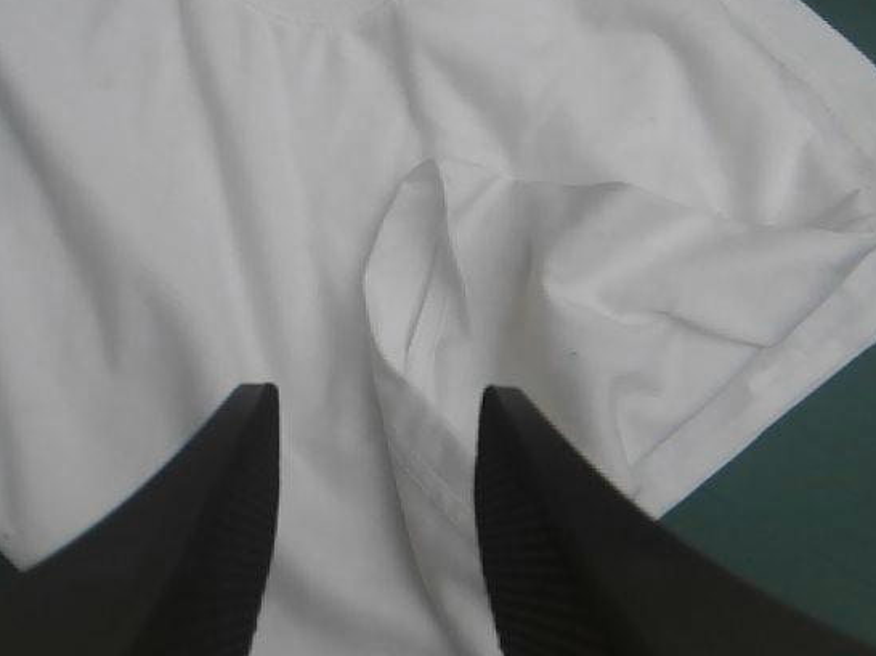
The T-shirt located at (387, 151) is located 18.2 cm from the end effector's fingertips.
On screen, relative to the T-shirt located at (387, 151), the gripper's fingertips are lower.
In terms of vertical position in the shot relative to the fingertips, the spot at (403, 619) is further down.
